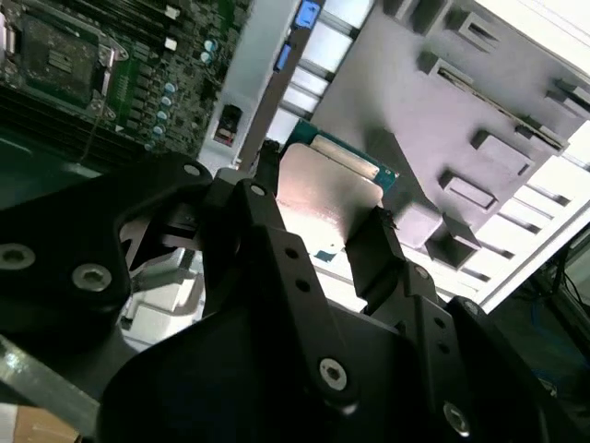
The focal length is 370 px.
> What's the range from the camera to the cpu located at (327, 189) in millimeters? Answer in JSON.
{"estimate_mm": 140}
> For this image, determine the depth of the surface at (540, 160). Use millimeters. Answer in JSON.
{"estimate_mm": 348}
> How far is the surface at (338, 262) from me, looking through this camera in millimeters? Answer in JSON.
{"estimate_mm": 432}
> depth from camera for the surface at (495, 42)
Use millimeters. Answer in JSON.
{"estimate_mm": 283}
